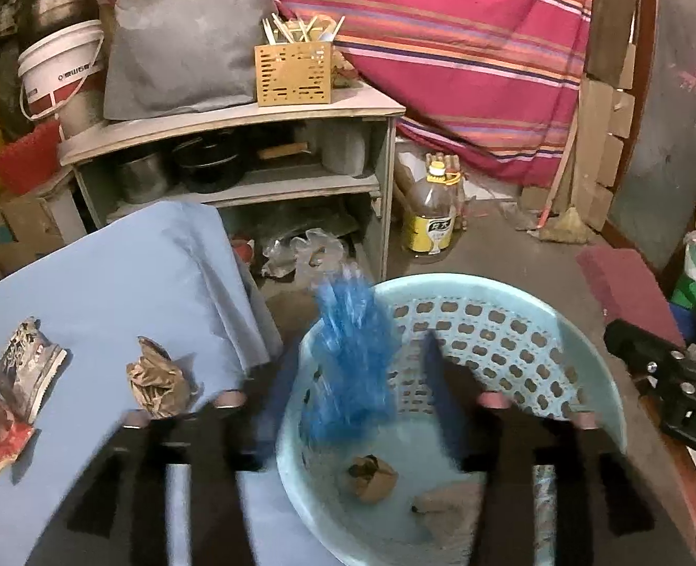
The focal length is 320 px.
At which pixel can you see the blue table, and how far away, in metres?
(114, 283), 0.282 metres

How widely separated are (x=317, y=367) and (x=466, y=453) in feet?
0.521

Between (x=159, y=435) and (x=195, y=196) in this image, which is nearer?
(x=159, y=435)

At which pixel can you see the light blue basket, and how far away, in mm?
[470, 288], 265 mm

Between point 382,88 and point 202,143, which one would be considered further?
point 382,88

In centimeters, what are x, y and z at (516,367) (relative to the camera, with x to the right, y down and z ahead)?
(16.4, 8.6, 28.0)

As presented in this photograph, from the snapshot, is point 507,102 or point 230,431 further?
point 507,102

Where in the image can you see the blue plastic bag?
(352,351)

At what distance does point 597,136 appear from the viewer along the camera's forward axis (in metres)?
1.018

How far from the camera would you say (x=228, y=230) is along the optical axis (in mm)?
894

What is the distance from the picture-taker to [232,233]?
2.961 ft

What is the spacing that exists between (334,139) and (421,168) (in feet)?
1.759

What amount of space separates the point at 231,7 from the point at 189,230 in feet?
1.608

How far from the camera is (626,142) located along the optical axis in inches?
35.80

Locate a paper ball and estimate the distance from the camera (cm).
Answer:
[156, 387], 17.1 cm

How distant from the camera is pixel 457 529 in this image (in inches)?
9.53

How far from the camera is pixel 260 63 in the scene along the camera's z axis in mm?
501

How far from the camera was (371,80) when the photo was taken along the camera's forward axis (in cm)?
83.4

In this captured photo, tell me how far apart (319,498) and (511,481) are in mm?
128

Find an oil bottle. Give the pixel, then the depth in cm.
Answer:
[434, 220], 94.9 cm

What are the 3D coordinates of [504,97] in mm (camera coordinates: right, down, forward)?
(554, -653, 912)

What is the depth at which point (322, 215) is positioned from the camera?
0.960 meters
